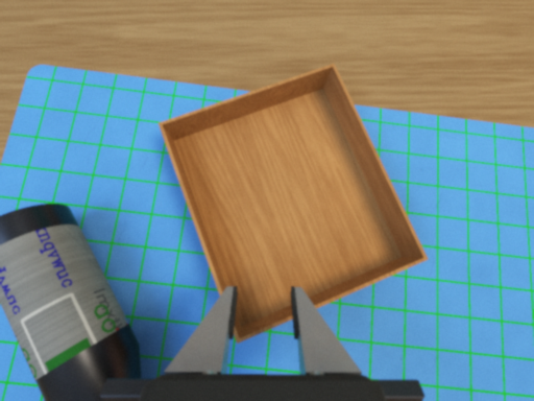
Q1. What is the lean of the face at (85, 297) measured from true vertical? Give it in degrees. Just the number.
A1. 36

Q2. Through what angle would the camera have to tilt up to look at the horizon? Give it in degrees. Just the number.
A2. 79

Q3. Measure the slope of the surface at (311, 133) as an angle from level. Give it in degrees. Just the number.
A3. 0

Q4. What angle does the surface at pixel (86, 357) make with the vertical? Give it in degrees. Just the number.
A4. 62

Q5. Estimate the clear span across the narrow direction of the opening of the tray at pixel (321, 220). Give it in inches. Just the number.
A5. 4.9

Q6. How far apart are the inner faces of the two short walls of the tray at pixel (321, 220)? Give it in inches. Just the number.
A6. 5.5

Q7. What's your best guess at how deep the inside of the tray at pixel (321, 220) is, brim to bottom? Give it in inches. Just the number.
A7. 1.1

